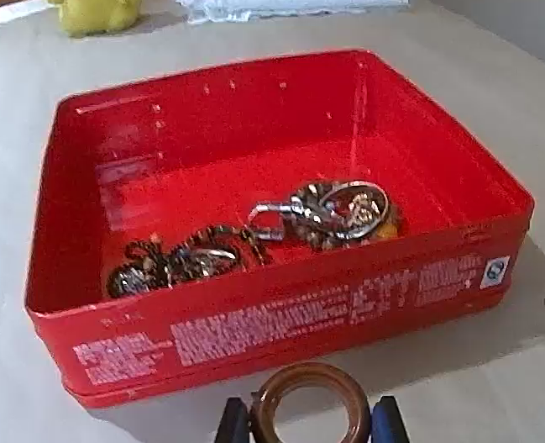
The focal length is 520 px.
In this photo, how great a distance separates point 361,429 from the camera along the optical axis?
0.112m

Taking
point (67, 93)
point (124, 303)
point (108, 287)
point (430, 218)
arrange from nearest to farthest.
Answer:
point (124, 303)
point (108, 287)
point (430, 218)
point (67, 93)

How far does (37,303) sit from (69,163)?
0.499 ft

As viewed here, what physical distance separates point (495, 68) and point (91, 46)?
535mm

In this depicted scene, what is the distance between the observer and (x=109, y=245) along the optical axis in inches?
12.86

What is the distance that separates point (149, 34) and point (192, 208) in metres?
0.438

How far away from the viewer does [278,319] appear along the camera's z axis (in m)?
0.225

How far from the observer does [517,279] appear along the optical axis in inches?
11.18

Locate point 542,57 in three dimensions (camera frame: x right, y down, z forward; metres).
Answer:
(0.740, -0.480, 1.252)

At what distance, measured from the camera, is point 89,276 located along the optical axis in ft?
0.969

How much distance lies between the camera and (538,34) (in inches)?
48.68

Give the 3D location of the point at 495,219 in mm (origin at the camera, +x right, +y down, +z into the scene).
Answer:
(105, -2, 228)

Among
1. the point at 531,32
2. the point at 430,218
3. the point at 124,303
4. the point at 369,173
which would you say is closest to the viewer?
the point at 124,303

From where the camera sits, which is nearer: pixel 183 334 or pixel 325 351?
pixel 183 334

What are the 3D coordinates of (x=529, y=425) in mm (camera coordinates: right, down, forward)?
(121, 95, 207)

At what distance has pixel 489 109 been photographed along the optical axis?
1.552 ft

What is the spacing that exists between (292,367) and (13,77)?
2.097 feet

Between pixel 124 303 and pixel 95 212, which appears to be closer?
pixel 124 303

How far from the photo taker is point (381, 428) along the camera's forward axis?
0.103 meters

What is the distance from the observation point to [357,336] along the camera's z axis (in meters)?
0.248

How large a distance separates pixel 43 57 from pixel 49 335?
58.8 centimetres

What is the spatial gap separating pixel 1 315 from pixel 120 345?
0.400 ft

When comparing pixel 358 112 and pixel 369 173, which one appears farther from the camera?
pixel 358 112
